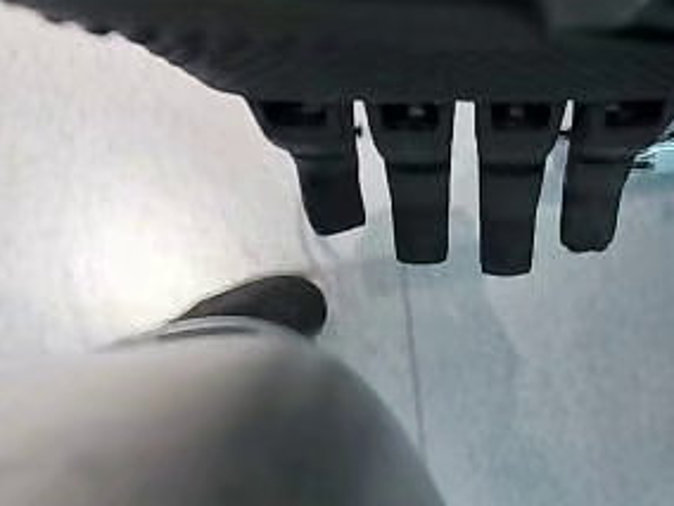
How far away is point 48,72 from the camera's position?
0.588m

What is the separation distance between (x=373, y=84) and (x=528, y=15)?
0.088ft

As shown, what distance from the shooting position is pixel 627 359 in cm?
56.6

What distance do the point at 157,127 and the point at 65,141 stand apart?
0.064 meters

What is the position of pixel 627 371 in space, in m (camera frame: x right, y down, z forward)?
(0.240, 0.097, 0.566)

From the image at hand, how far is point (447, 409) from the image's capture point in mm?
579

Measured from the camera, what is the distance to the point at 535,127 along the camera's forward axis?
125 mm

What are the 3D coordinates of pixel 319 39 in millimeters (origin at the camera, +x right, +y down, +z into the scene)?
(-1, -19, 70)

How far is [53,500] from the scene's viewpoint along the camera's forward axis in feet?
0.610

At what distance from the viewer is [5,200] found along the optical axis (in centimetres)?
59.0

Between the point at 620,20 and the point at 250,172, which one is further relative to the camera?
the point at 250,172

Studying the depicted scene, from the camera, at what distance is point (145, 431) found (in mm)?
204

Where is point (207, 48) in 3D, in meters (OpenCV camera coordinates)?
(-0.011, -0.018, 0.073)

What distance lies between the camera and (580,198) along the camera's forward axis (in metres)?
0.152

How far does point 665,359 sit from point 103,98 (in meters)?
0.477

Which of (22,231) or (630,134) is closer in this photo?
(630,134)

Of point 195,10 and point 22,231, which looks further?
point 22,231

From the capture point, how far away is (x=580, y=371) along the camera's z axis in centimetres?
56.9

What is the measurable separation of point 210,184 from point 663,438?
0.419 meters

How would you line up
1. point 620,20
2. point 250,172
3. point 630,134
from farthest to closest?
point 250,172, point 630,134, point 620,20

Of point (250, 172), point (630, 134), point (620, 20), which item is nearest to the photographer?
point (620, 20)

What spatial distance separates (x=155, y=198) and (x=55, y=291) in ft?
0.327

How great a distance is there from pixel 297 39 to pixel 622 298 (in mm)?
549
